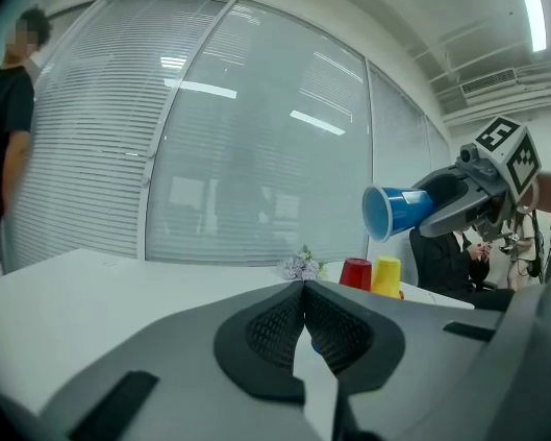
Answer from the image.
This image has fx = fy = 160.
Give me the depth of the yellow cup seen at [386, 276]. Tell me briefly.
24.1 cm, roughly.
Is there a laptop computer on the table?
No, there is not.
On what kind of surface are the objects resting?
A white tabletop.
Depth estimate for the spot at pixel [385, 277], please. Tell me briefly.
The spot at pixel [385, 277] sits about 24.2 cm away.
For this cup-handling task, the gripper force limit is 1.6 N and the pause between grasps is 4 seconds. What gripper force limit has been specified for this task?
1.6 N
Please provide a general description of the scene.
A gripper in the foreground faces a white table holding a red cup, a yellow cup and a small bunch of pale flowers. On the right, another gripper bearing black-and-white markers holds a blue cup on its side. Large windows with blinds stand behind the table, and people are visible at the left and right sides of the room.
